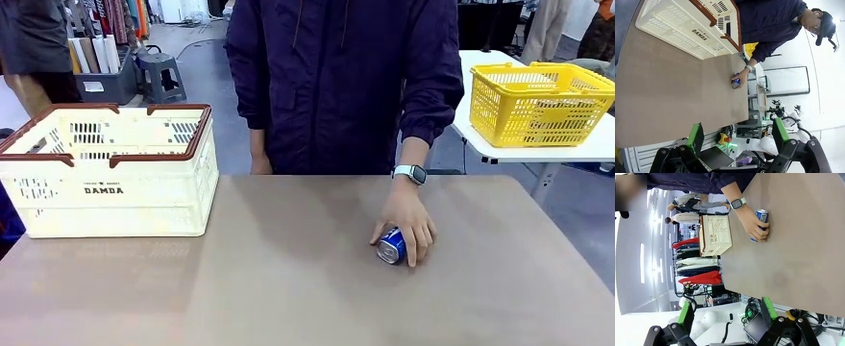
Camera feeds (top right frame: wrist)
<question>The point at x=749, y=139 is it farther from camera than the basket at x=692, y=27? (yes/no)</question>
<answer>Yes</answer>
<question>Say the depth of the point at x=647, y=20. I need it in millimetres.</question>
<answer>That's 272 mm.</answer>
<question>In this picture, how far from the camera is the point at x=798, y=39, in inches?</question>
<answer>The point at x=798, y=39 sits about 175.4 in away.</answer>
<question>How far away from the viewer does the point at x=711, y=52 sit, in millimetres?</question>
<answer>The depth is 536 mm.</answer>
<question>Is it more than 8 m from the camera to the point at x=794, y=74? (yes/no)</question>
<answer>No</answer>
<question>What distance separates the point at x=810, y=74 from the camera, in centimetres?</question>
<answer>It's 413.9 cm away.</answer>
